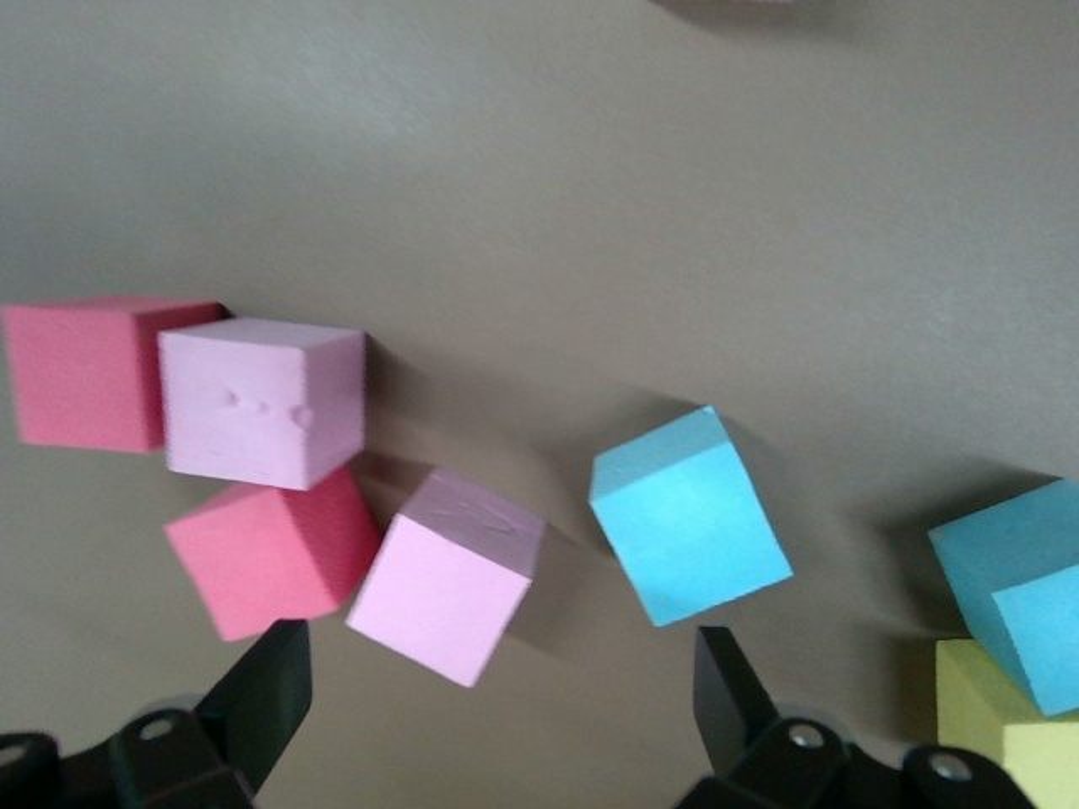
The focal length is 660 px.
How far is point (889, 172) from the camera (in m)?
0.268
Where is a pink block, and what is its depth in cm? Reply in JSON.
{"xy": [447, 575], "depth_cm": 26.8}
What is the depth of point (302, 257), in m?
0.308
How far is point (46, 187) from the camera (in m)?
0.316
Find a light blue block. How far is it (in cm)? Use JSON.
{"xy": [690, 514], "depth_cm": 25.2}
